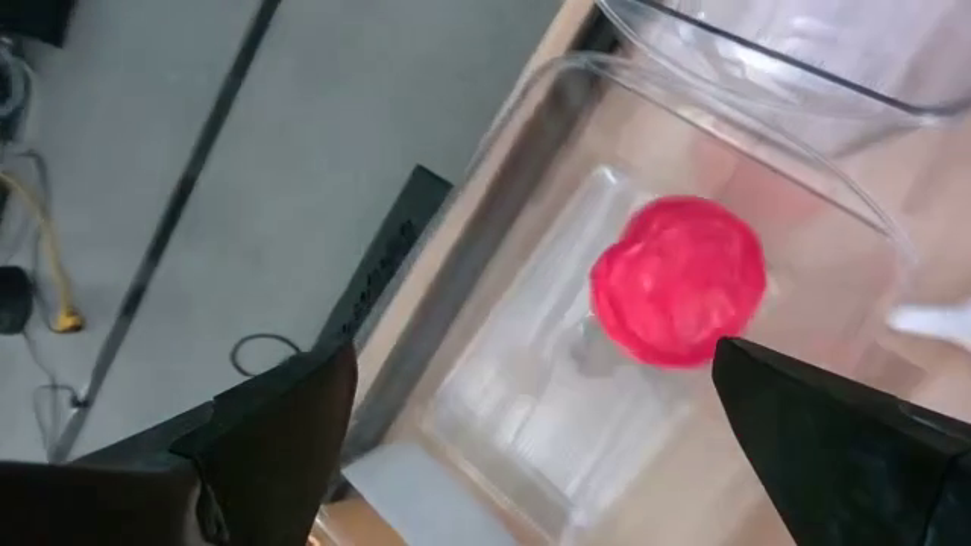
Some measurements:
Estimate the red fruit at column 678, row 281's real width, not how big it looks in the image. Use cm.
6.5
